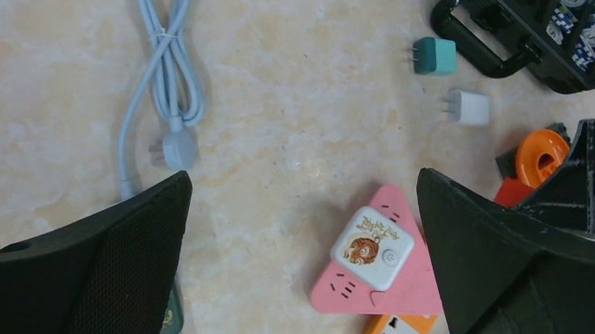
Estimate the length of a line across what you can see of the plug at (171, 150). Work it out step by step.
Real size ≈ 4.5 cm
Edge pixels: (150, 152), (196, 148)
Size in pixels = sqrt((196 - 150)^2 + (152 - 148)^2) = 46 px
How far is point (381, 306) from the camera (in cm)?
36.5
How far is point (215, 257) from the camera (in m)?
0.368
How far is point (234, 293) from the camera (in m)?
0.371
